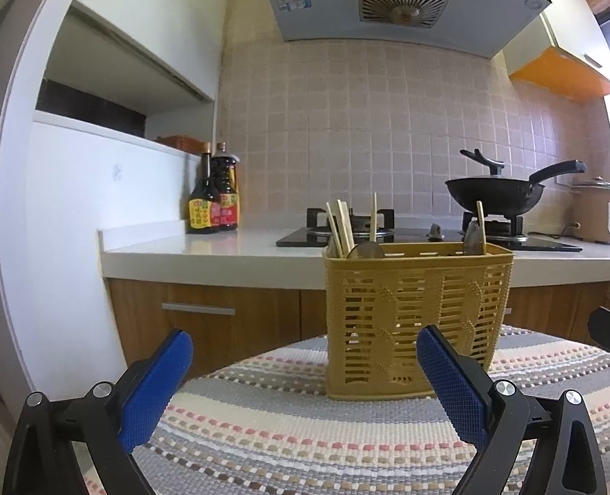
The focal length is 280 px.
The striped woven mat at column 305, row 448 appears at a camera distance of 0.188 m.
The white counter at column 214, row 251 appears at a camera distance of 0.452 m.
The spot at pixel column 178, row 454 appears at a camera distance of 0.170 m.
